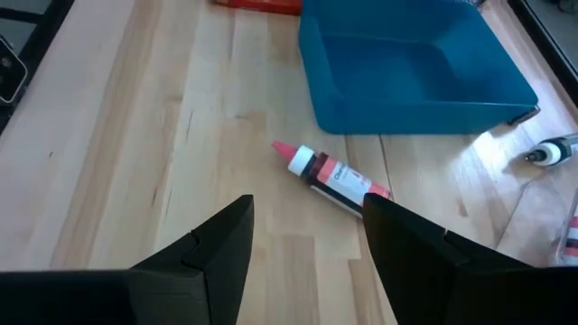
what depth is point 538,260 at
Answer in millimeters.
302 mm
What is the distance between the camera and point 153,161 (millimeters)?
265 mm
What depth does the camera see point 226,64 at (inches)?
13.5 in
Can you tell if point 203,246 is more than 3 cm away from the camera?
Yes
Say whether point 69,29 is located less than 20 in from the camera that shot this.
Yes
